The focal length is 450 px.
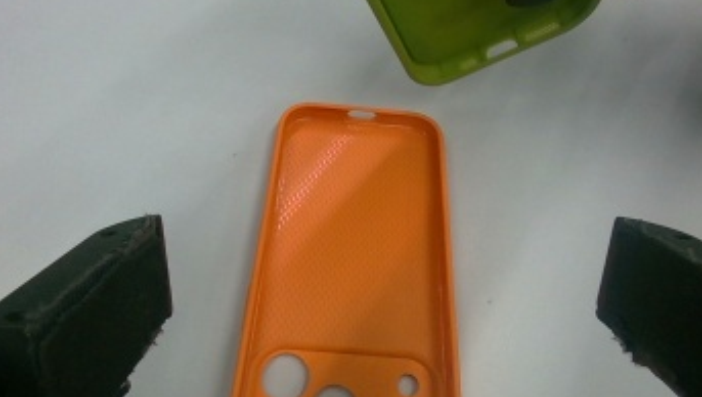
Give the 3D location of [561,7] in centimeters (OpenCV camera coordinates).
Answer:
(8.0, -7.3, 17.0)

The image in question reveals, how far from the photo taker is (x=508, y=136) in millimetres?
217

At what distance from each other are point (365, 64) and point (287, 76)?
41 mm

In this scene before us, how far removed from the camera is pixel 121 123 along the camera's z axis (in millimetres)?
204

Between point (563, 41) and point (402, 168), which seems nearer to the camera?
point (402, 168)

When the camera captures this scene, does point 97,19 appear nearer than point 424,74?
No

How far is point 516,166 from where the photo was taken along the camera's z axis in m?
0.209

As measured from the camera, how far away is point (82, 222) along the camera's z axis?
0.180 metres

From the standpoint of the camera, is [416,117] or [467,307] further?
[416,117]

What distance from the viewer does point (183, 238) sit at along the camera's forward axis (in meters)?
0.180

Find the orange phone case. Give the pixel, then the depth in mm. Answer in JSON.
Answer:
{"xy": [355, 265], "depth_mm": 177}

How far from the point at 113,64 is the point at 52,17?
0.167 ft

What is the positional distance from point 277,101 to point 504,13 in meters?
0.108

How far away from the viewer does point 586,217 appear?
19.9 centimetres

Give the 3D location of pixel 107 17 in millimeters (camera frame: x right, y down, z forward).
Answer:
(-131, -97, 236)

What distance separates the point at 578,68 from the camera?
24.1cm

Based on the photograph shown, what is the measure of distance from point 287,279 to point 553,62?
0.185 metres

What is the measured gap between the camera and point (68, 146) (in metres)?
0.197
